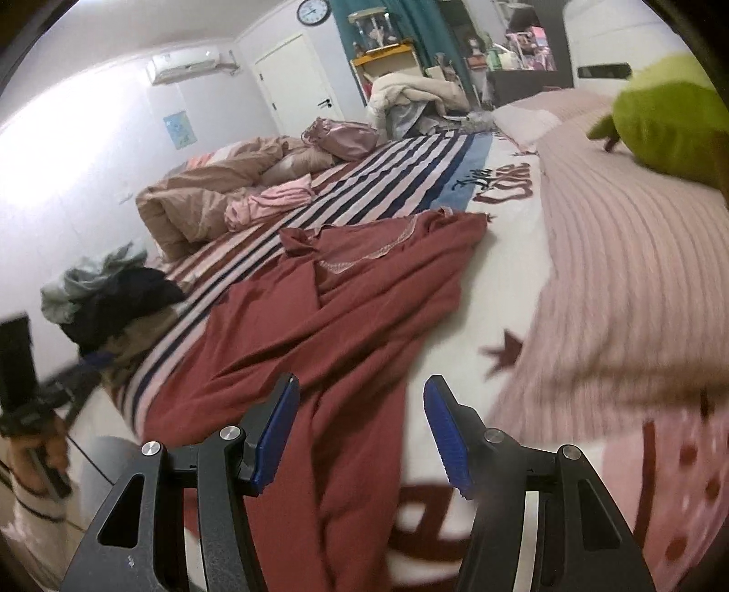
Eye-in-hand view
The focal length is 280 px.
the spot at x=258, y=352 vs the spot at x=233, y=86, which is further away
spot at x=233, y=86
For this image, determine the depth of the spot at x=239, y=315. Report lengths in cm. Digits only.
31.7
Find the depth of the spot at x=177, y=299. Report lengths in cm. Digits only.
45.2
What is the distance between the camera and the spot at x=524, y=485 in cm? Digits only.
5.1
Between the spot at x=270, y=196 and the spot at x=474, y=416, how far is it in cm? Digits only.
79.7
Can you tell how far the spot at x=270, y=196 is from the camera in cm? Digits only.
73.1
Distance of the spot at x=474, y=416 from the lens in cm? Digits only.
8.4
Distance of the spot at x=258, y=352 relative to the spot at x=239, y=315 in cm? Digits only.
9.6
